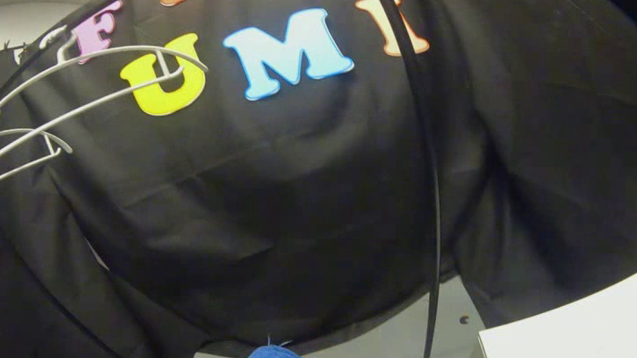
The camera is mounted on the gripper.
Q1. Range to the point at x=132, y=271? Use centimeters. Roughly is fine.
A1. Roughly 100 centimeters.

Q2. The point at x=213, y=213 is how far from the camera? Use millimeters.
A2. Roughly 975 millimeters.

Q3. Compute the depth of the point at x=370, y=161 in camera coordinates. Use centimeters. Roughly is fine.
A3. Roughly 93 centimeters.

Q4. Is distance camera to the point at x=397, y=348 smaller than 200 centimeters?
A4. Yes.

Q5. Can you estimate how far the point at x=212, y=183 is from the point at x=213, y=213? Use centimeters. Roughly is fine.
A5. Roughly 13 centimeters.

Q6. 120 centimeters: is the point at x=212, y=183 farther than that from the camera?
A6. No.

